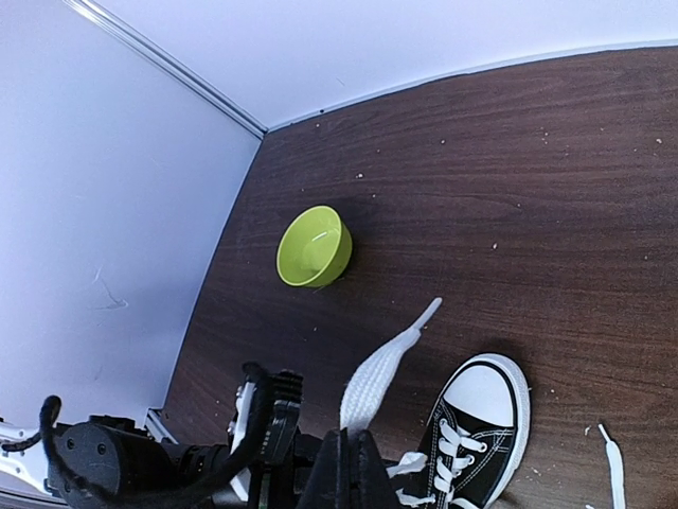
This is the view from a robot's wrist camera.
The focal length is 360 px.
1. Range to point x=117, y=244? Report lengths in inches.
It's 25 in away.
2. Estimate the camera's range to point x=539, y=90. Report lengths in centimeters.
Its depth is about 39 cm.
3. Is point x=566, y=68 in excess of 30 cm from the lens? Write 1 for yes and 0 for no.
1
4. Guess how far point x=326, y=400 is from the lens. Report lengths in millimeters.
About 410 mm from the camera.
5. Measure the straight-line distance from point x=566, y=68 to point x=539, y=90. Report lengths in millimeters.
The distance is about 55 mm.
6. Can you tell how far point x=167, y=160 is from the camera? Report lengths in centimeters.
Looks like 71 cm.
